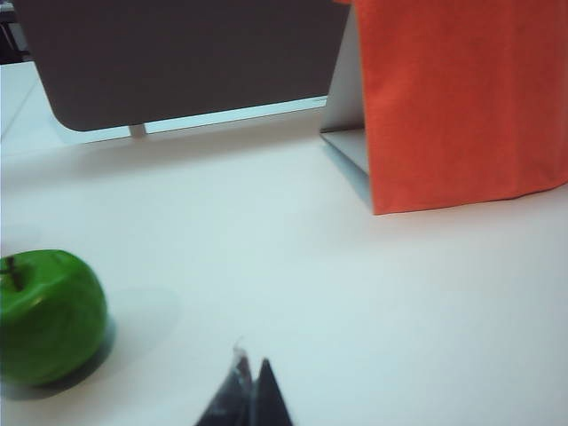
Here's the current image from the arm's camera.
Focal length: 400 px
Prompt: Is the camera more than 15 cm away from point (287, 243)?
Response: yes

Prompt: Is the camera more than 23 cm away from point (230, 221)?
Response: yes

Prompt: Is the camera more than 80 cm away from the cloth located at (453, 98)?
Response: no

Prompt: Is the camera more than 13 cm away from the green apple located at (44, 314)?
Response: yes

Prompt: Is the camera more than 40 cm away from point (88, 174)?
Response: yes

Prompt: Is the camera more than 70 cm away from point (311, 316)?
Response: no

